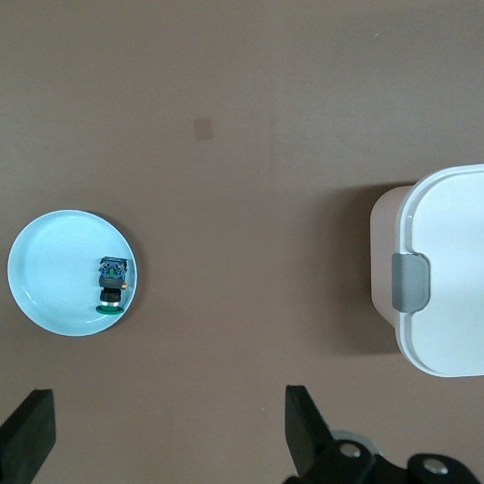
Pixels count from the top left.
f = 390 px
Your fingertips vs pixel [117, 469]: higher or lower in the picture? higher
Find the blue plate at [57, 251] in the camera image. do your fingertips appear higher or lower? lower
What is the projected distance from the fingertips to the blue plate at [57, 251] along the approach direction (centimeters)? 40.4
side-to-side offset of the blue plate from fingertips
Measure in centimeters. left: 19.2
